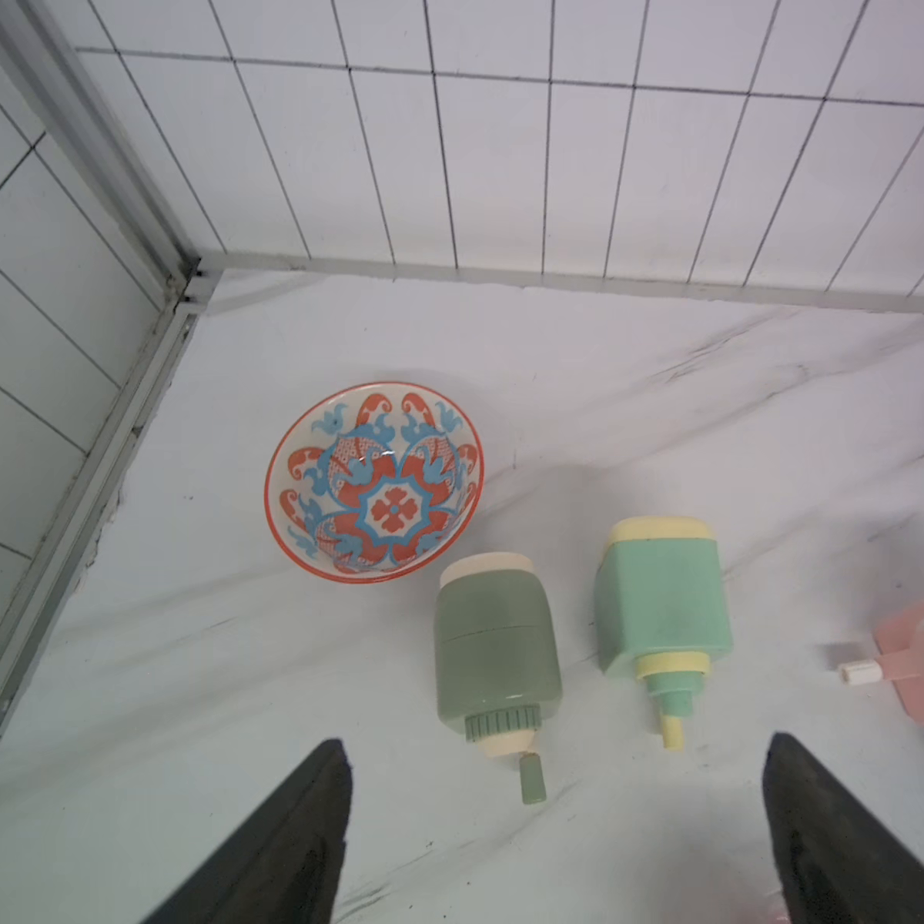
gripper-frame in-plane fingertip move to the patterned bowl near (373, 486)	4.1 in to the left, 2.9 in down
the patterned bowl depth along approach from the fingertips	9.0 in
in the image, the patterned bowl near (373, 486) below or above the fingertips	above
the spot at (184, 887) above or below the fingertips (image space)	below
